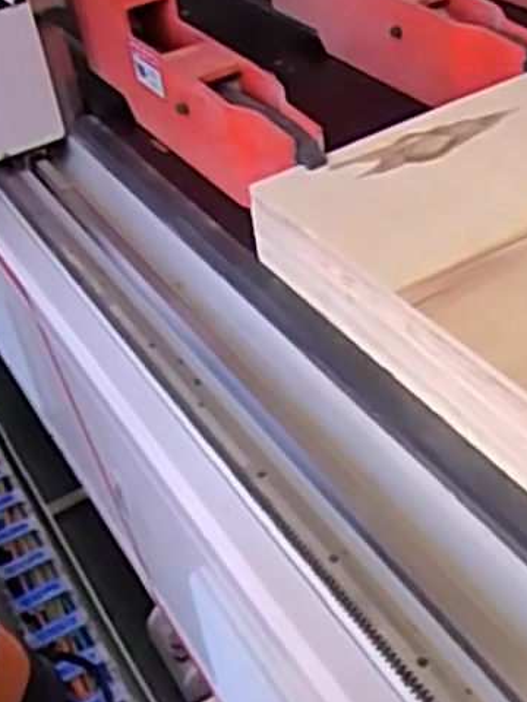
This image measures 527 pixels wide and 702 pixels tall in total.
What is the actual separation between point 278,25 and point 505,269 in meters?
0.959

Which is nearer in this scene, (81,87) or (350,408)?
(350,408)

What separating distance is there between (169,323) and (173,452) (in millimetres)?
169

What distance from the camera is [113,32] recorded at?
1422 millimetres

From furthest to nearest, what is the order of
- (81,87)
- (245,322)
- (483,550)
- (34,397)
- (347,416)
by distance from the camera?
1. (34,397)
2. (81,87)
3. (245,322)
4. (347,416)
5. (483,550)

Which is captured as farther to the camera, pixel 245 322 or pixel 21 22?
pixel 21 22

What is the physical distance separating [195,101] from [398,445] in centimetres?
56.2

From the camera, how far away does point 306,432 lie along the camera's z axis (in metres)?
1.019

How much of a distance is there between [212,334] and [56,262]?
332 millimetres

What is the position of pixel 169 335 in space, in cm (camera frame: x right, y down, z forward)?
(-11.2, -1.9, 118.6)

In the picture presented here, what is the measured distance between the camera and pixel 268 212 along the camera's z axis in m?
1.100

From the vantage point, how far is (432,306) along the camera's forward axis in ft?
2.903

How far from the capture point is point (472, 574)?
852 millimetres

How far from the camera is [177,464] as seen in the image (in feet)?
3.652

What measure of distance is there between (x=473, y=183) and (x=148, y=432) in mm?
470

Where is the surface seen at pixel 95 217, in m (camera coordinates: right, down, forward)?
(-0.233, -0.187, 1.381)

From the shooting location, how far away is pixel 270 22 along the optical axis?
1772 millimetres

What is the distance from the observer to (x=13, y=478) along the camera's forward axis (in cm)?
189.0

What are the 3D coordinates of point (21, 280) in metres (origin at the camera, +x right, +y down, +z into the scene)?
(-0.359, -0.106, 1.483)

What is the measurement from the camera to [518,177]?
106.0 centimetres

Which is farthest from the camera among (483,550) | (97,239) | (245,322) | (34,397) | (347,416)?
(34,397)

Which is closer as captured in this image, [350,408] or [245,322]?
[350,408]

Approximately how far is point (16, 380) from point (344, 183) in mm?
1139
